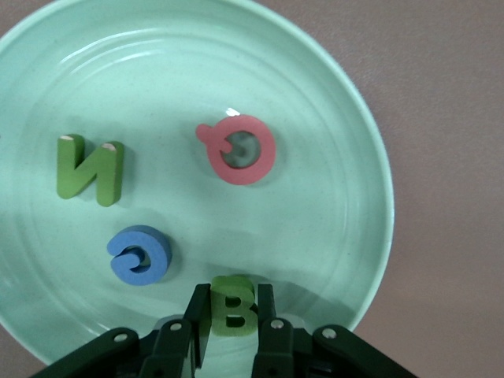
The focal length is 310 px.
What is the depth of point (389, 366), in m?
0.09
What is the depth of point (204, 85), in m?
0.14
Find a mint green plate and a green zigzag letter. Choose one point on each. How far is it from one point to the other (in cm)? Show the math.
Mint green plate: at (134, 72), depth ~ 14.0 cm
Green zigzag letter: at (102, 165), depth ~ 14.5 cm
Offset in the image plane ~ 4.6 cm
Depth offset = 14.5 - 14.0 = 0.5 cm
Total distance = sqrt(offset in the image plane**2 + depth offset**2) = sqrt(4.6**2 + 0.5**2) = 4.6 cm
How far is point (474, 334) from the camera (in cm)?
17.1
